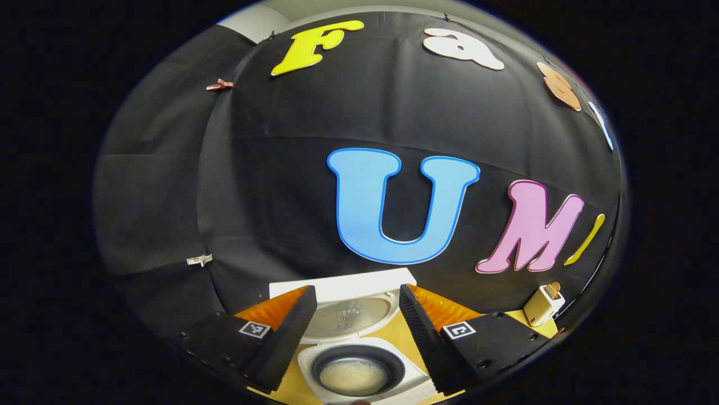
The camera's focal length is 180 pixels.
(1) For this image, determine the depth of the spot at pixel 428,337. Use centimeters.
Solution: I'd estimate 6.6 cm.
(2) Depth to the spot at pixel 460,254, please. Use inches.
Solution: I'd say 15.1 in.
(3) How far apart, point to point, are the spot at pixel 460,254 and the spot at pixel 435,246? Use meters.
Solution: Around 0.077 m.
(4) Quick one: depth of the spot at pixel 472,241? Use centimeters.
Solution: Close to 36.3 cm.
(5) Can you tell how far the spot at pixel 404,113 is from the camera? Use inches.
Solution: Its depth is about 12.3 in.
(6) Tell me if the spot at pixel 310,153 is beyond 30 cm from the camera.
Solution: yep
